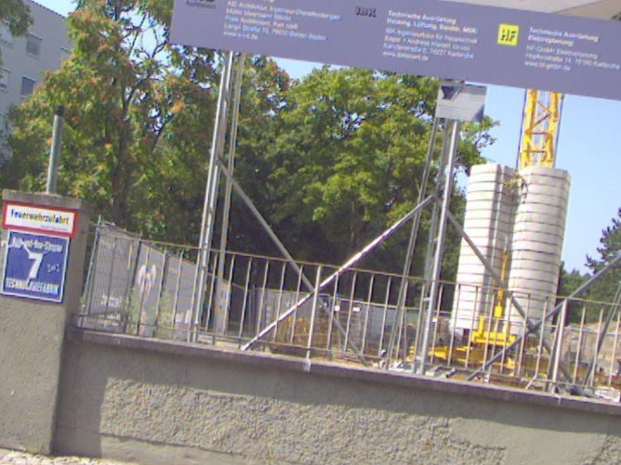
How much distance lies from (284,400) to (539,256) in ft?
74.4

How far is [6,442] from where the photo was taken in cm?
695

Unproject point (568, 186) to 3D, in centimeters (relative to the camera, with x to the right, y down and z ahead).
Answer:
(786, -132, 2923)

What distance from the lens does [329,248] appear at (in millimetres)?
47267

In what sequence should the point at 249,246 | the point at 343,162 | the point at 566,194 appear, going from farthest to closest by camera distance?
the point at 249,246 > the point at 343,162 > the point at 566,194

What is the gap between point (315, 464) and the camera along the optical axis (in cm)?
709

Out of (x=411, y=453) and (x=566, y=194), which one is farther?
(x=566, y=194)

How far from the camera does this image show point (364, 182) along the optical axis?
3262 centimetres

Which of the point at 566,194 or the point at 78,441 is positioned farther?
the point at 566,194

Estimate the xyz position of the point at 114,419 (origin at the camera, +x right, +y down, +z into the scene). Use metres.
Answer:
(-1.55, 1.42, 7.09)

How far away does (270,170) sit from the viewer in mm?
45061

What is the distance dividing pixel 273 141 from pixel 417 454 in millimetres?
39895

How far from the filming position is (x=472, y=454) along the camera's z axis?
7.10 m

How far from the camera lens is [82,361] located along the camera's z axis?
7.12 m

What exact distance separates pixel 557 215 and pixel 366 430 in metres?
22.8

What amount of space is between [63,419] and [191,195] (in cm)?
2761

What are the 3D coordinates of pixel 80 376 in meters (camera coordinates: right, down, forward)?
(-1.83, 1.10, 7.11)

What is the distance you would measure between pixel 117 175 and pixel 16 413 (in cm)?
2836

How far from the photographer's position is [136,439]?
7068 millimetres

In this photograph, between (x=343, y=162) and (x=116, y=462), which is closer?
(x=116, y=462)

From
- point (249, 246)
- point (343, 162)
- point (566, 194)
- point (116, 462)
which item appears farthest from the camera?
point (249, 246)

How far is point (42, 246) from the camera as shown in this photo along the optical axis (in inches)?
278

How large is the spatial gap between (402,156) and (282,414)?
24.4m
